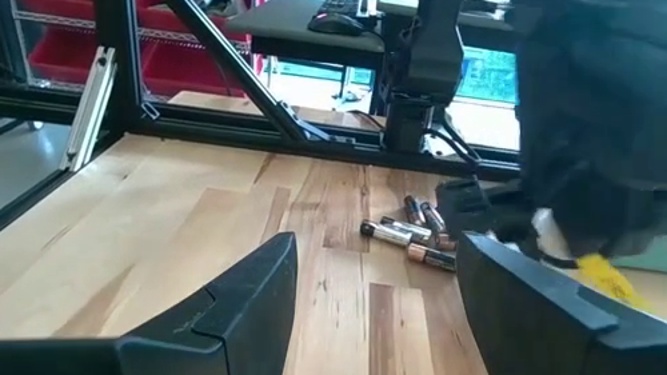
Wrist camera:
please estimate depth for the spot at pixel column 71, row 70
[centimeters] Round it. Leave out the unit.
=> 221
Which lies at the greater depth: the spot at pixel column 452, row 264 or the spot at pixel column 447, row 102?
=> spot at pixel column 447, row 102
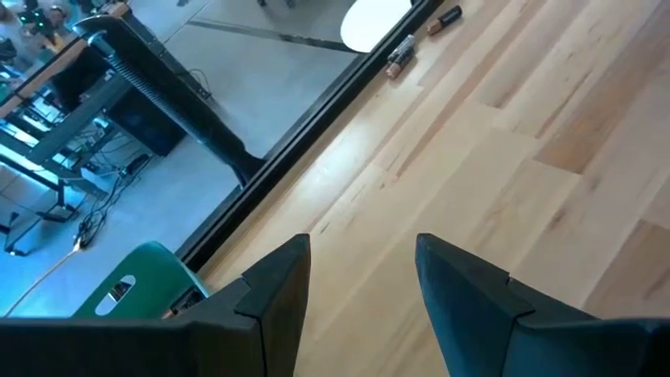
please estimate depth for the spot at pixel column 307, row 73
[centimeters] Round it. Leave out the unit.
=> 239
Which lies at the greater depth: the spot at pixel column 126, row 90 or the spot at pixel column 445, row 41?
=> spot at pixel column 126, row 90
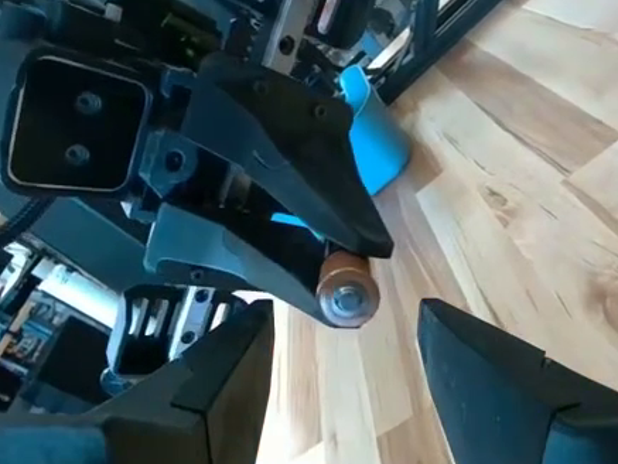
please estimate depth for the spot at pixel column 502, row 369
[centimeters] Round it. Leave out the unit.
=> 7
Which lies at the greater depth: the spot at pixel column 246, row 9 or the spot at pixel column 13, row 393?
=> spot at pixel column 13, row 393
